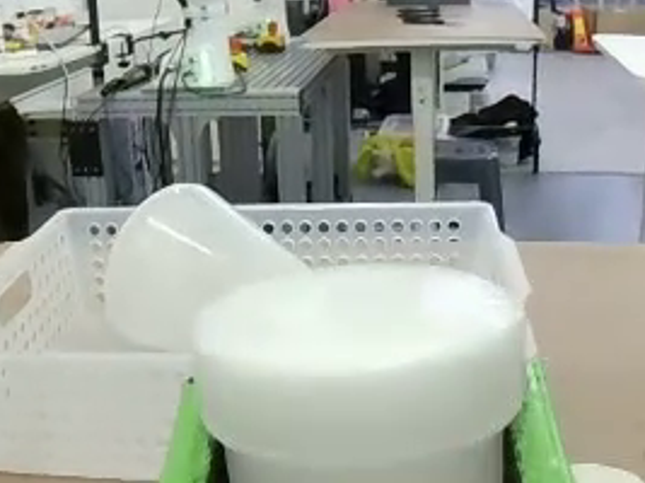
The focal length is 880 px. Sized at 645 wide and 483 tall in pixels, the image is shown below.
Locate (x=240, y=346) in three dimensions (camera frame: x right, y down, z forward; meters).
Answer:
(-0.012, 0.015, 0.121)

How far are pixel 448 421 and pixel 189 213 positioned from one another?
0.39 m

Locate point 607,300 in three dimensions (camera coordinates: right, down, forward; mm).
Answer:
(193, 41, 569)

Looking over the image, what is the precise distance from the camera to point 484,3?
2.85 meters

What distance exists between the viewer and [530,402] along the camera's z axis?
131mm

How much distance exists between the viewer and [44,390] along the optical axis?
38.5 centimetres

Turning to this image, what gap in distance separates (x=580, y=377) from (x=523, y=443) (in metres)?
0.37

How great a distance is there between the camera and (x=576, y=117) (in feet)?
15.26

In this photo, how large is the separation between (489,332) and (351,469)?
0.089 ft

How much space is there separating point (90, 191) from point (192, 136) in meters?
0.33

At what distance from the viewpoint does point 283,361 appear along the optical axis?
0.374 feet

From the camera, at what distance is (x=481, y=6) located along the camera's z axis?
273.6cm

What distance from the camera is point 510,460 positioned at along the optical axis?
12.1cm

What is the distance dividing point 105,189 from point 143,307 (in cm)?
189.0

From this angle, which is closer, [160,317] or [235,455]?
[235,455]

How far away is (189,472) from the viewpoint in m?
0.12

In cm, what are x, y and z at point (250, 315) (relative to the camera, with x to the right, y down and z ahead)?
(-1.1, 1.1, 13.3)

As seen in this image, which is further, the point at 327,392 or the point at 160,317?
the point at 160,317

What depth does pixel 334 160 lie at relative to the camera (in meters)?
2.94

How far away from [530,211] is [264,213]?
2.98 m
